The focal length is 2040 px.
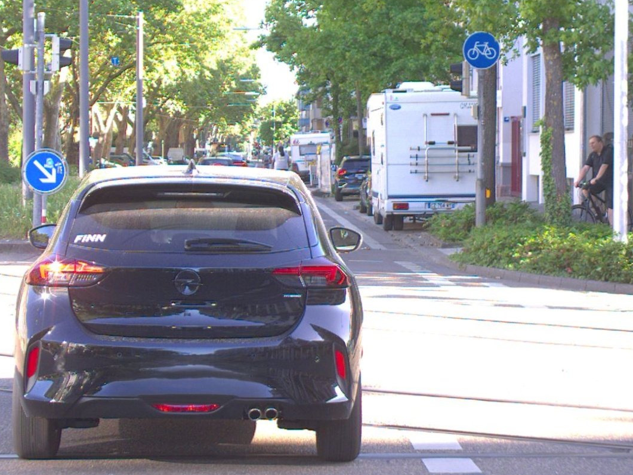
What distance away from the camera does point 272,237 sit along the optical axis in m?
9.23

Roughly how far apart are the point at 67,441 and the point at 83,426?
29 cm

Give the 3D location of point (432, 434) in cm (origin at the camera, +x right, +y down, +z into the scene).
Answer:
(63, 107, 1125)

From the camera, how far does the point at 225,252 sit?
9.14 m

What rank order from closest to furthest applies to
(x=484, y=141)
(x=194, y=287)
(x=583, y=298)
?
(x=194, y=287)
(x=583, y=298)
(x=484, y=141)

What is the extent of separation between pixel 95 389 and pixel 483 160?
104 feet

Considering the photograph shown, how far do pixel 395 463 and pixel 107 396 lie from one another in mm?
1773

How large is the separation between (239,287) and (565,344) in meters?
7.67

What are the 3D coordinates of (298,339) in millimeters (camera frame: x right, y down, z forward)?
(-83, 450, 9071)

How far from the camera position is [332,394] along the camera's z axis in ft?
30.0

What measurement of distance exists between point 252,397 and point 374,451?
2.33 ft

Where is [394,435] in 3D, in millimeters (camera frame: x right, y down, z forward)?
(424, 1067, 11126)

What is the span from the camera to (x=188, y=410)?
29.0 ft

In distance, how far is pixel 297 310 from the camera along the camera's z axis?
29.7ft

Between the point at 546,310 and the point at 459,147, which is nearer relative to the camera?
the point at 546,310

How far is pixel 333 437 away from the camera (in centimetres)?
908

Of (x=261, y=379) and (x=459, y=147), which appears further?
(x=459, y=147)

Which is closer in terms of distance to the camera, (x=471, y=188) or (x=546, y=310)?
(x=546, y=310)

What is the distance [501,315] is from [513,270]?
7873 millimetres

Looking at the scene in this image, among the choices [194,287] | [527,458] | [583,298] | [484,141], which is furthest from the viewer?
[484,141]

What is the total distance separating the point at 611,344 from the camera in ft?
52.7

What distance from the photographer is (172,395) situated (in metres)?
8.95

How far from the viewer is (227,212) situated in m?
9.40
